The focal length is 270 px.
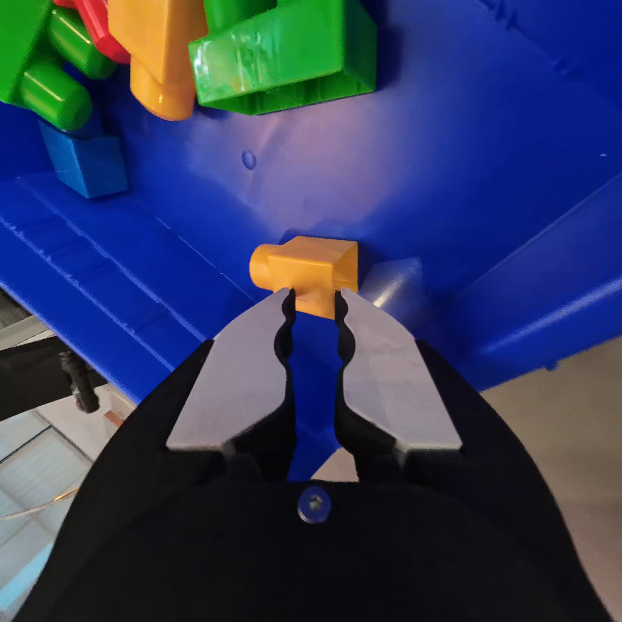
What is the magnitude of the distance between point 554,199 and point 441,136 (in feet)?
0.156

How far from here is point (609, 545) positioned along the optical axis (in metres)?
0.169

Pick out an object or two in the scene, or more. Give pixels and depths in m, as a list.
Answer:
- blue bin [519,305]: 0.090 m
- blue block [86,164]: 0.181 m
- small orange block [308,270]: 0.132 m
- large green block [283,54]: 0.088 m
- red block [92,23]: 0.123 m

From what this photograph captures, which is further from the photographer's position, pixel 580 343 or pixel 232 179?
pixel 232 179

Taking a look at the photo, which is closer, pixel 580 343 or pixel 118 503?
pixel 118 503

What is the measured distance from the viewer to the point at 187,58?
11.7 centimetres

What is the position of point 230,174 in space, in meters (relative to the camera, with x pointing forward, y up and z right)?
(0.163, 0.080, -0.047)

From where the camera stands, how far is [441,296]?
0.455ft

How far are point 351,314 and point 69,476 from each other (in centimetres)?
513.7

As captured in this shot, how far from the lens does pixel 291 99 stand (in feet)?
0.391

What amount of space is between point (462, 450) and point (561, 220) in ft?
0.315

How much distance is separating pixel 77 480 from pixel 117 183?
4.990 metres

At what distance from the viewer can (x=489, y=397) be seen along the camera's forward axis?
0.158m

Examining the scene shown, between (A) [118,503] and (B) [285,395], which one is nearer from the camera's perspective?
(A) [118,503]

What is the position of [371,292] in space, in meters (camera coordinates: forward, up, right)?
(0.158, 0.010, 0.035)

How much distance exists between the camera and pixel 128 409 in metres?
1.137

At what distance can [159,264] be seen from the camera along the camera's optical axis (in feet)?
0.649

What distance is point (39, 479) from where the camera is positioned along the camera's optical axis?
3.445 m
